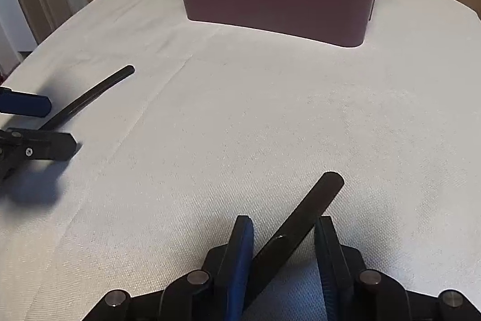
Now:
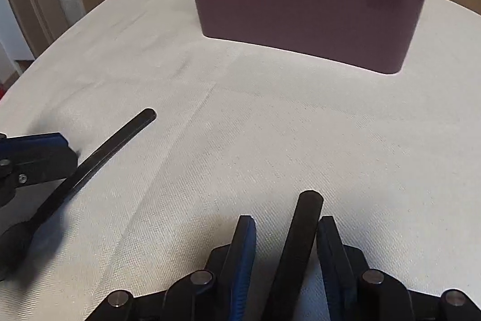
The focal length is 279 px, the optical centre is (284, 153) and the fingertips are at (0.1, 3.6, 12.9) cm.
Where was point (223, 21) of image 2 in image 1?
[205, 6]
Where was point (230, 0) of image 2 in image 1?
out of view
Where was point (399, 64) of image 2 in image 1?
[358, 39]
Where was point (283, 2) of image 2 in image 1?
out of view
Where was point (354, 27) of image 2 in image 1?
[315, 5]
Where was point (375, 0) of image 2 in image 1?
out of view
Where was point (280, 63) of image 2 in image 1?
[251, 39]
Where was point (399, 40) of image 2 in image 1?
[356, 16]
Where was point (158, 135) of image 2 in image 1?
[139, 95]
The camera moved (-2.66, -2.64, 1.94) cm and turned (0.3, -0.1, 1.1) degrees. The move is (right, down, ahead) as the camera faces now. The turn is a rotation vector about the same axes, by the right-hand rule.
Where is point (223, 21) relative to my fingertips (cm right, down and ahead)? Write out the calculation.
Same point in image 1: (205, 6)
Lens distortion: too large to triangulate
Depth by eye ~ 20.8 cm
Right of the camera ~ -5.0 cm
Down from the camera ~ -10.9 cm
From the fingertips = (right, down, depth) - fingertips = (-5.0, -10.9, 20.8) - (0.1, 3.6, 12.9) = (-5.1, -14.5, 7.9) cm
Between the fingers? no
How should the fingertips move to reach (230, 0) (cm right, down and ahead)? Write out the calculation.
Same point in image 1: out of view, so can't triangulate
Depth by eye ~ 19.0 cm
Right of the camera ~ -4.2 cm
Down from the camera ~ -11.9 cm
From the fingertips = (right, down, depth) - fingertips = (-4.2, -11.9, 19.0) - (0.1, 3.6, 12.9) = (-4.3, -15.5, 6.1) cm
Between the fingers? no
